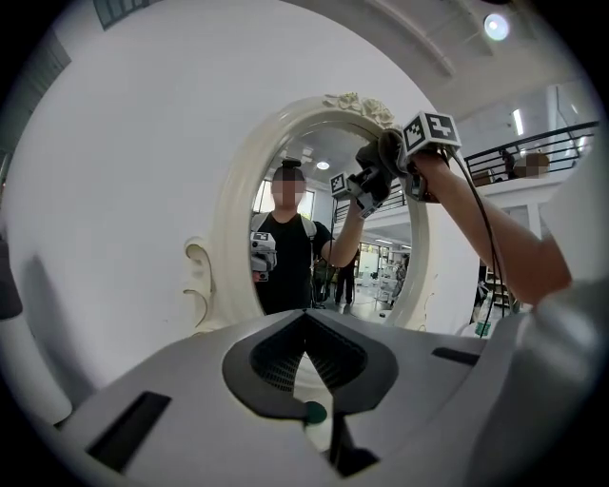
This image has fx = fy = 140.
Q: Camera distance of the cloth near <381, 157>? Answer in a sentence.
A: The range from the camera to the cloth near <381, 157> is 31.1 centimetres.
Q: What's the depth to the point at <422, 271>? Answer in a sentence.
A: Seen from the camera, the point at <422, 271> lies at a depth of 33.9 centimetres.
Q: Distance of the point at <195, 255> from the lens? Answer in a sentence.
A: The camera depth at the point at <195, 255> is 16.5 centimetres.
